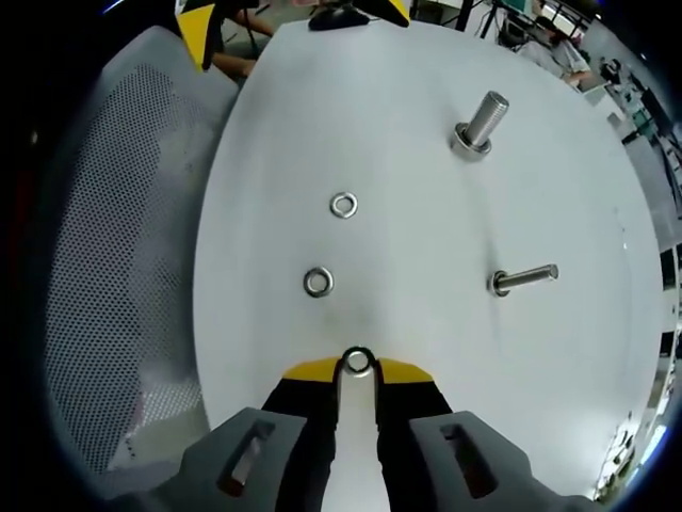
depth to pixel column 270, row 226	14.8 cm.
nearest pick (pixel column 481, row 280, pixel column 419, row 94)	Pixel column 481, row 280.
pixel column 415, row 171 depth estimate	15.7 cm.
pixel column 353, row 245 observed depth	14.5 cm.
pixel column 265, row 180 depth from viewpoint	15.6 cm.
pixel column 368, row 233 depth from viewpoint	14.7 cm.
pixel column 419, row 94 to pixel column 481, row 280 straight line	18.9 cm.
